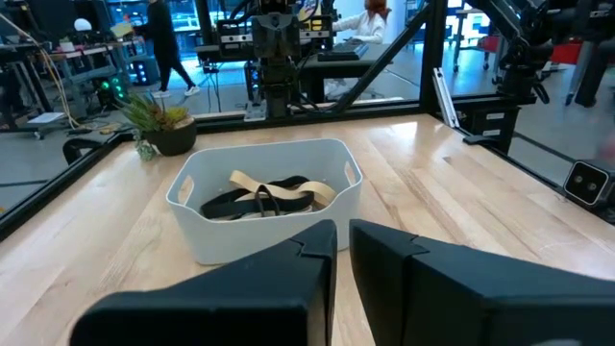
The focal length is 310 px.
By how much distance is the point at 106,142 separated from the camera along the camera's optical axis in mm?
645

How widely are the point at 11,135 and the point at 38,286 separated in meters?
4.764

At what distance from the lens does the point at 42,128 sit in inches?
141.95

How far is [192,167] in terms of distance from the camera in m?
0.383

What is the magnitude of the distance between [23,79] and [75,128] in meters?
0.753

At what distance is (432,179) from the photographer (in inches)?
18.16

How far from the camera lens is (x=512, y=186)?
16.80 inches

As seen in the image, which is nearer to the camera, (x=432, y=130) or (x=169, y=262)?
(x=169, y=262)

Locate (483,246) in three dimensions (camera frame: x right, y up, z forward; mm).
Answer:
(183, -74, 325)

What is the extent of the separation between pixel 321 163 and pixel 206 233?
0.182m

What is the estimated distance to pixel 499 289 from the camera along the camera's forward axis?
0.150 ft

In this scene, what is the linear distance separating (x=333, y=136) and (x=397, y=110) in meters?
0.203

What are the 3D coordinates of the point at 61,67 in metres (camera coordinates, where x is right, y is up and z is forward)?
(-2.953, 1.295, 3.665)

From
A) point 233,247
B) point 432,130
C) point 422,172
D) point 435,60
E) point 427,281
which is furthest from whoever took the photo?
point 435,60

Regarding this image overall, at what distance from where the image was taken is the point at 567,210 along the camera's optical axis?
0.372 m

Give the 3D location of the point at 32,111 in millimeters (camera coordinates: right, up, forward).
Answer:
(-3358, 780, 3721)

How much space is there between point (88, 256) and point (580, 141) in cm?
323.3

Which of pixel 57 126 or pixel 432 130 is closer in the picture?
pixel 432 130

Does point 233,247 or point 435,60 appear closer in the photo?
point 233,247

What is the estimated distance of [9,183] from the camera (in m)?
2.576

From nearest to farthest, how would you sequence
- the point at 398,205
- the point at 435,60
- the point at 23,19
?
the point at 398,205 → the point at 435,60 → the point at 23,19

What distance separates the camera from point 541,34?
707 mm

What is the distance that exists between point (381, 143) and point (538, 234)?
312 millimetres
